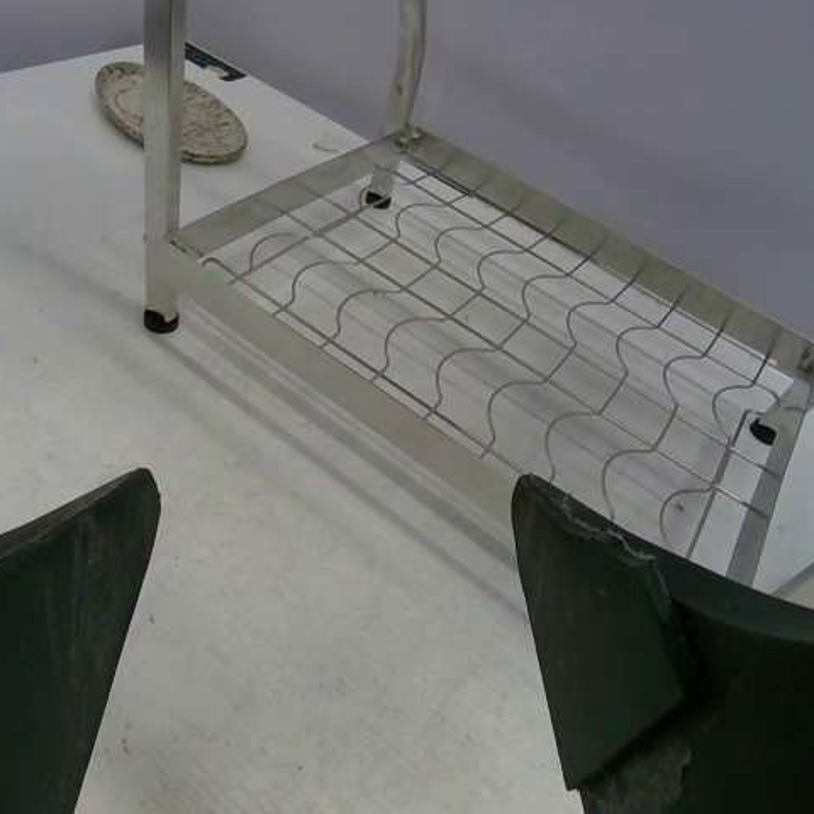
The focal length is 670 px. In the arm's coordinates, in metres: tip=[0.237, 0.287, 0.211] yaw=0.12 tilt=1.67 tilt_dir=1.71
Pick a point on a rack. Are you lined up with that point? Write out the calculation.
Rack: pixel (501, 334)
Where the gripper would land if lowered straight down: (260, 766)
Error right in the image ≈ 0.149 m
Error up in the image ≈ 0.317 m
Image right, in the arm's axes = (cos(yaw), sin(yaw)) = (cos(0.12), sin(0.12)) = (0.993, 0.120)
Image up, in the arm's axes = (-sin(yaw), cos(yaw)) = (-0.120, 0.993)
Move = error right × image right + error up × image up = 0.149 × (0.993, 0.120) + 0.317 × (-0.120, 0.993) = (0.110, 0.333) m
Goal = tip + move = (0.237, 0.287) + (0.110, 0.333) = (0.347, 0.620) m
Distance to move = √(0.110² + 0.333²) = 0.351 m
Lined up (within 0.02 m)? 0.351 ≥ 0.02, so no
